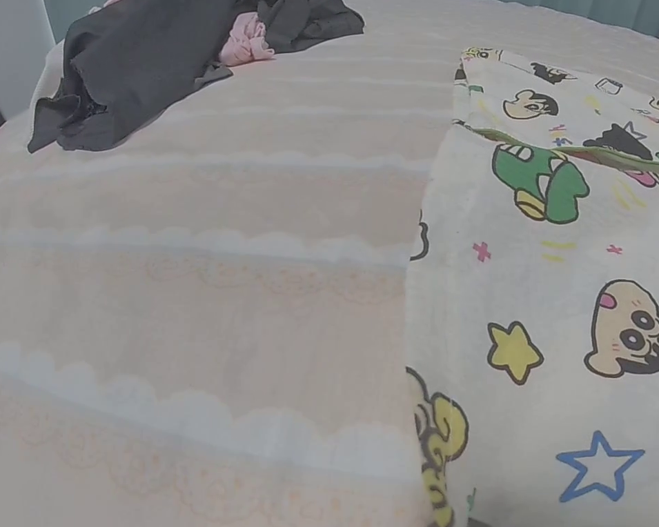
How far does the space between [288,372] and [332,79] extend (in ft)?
0.983

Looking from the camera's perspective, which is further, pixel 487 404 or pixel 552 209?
pixel 552 209

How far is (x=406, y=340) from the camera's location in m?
0.105

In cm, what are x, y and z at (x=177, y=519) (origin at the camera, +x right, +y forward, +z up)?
(-4.9, 8.8, -6.8)

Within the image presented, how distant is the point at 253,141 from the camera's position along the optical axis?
0.248 m

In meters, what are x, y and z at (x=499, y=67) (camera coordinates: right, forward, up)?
(0.134, 0.278, 0.180)

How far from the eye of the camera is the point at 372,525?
76mm

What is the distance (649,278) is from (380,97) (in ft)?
0.783

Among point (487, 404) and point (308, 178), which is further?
point (308, 178)

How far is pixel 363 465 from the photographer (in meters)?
0.088

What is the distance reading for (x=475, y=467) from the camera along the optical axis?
76 millimetres

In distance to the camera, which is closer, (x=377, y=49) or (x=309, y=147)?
(x=309, y=147)

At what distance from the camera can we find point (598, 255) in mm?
124

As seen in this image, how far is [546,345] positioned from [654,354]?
0.045 metres

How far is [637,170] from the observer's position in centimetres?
16.4

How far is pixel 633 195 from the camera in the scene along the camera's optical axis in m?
0.138

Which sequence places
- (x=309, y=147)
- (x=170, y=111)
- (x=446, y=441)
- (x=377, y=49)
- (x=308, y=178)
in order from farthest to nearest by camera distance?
1. (x=377, y=49)
2. (x=170, y=111)
3. (x=309, y=147)
4. (x=308, y=178)
5. (x=446, y=441)

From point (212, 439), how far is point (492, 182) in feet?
0.452

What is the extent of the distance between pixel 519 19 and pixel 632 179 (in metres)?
0.738

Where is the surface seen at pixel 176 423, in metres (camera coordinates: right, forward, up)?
(-0.051, 0.109, -0.047)

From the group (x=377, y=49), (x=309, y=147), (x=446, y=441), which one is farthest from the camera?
(x=377, y=49)

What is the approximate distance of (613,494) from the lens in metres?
0.059

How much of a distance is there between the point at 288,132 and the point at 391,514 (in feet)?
0.773
